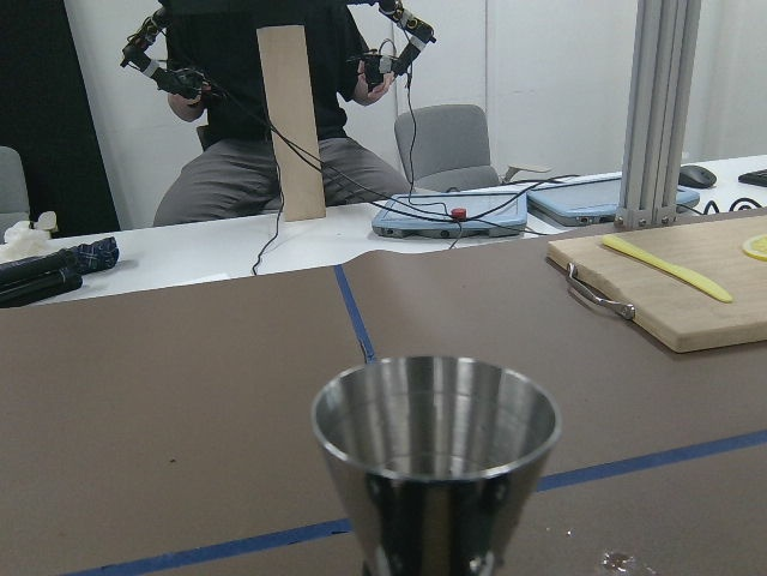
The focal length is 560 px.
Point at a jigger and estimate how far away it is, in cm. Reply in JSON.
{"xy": [438, 444], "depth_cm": 22.3}
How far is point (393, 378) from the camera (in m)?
0.230
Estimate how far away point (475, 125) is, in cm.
220.0
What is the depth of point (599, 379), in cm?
40.7
